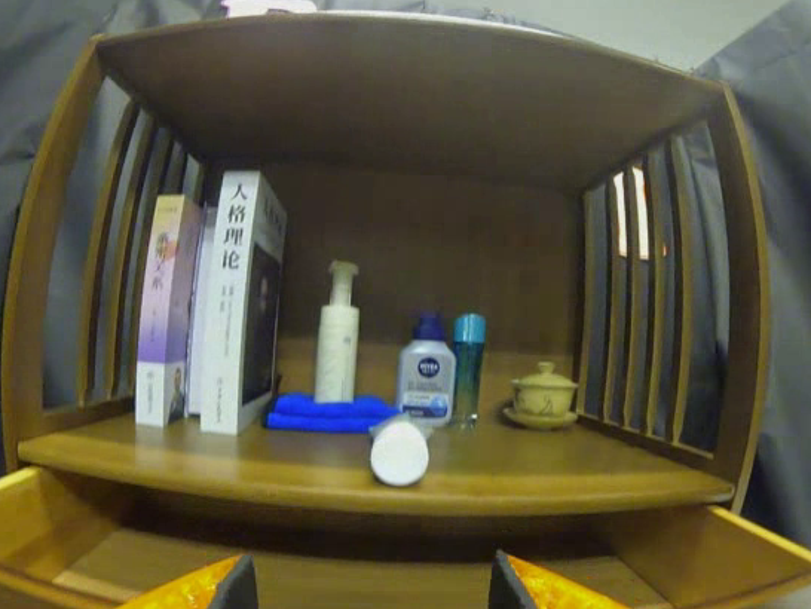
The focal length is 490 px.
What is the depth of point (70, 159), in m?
0.289
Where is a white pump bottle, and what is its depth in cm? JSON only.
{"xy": [336, 348], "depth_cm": 52.1}
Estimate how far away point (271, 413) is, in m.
0.460
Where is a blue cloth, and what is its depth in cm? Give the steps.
Pixel: (296, 415)
Edge pixels: (269, 412), (395, 415)
Size in the image = √((395 − 269)² + (415 − 412)²) = 126 px
Real size ≈ 12.3 cm
Distance = focal length × real size / size in the image = 490 × 12.3 / 126 = 47.8 cm
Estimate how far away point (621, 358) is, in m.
0.529
